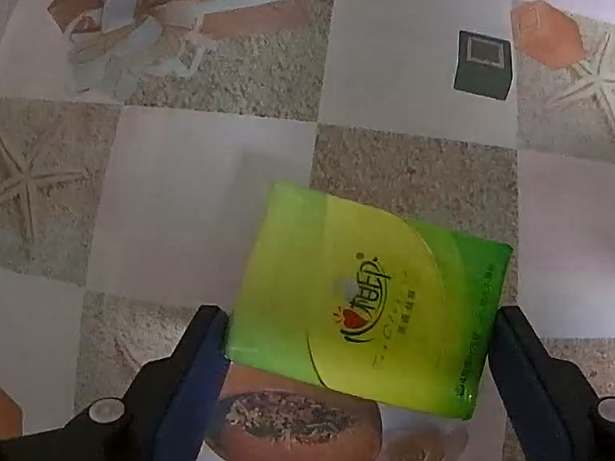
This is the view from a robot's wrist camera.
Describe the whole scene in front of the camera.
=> A green and yellow packet with a red heart-like logo and dark lettering sits between two dark gripper fingers. Below it is a surface with a checkered pattern of pale and speckled squares, decorated with pictures such as starfish. A small dark green block-like object with a grey square on top is near the upper right.
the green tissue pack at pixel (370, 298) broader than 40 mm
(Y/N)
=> Y
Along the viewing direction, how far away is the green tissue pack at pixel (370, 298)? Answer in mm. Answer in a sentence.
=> The camera is 112 mm from the green tissue pack at pixel (370, 298).
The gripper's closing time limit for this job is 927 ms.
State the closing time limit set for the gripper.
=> 927 ms
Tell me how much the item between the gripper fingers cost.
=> Can't tell from the photo.
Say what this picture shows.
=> A robot gripper's dark fingers are on either side of a green and yellow packet above a checkered, beach-themed surface.
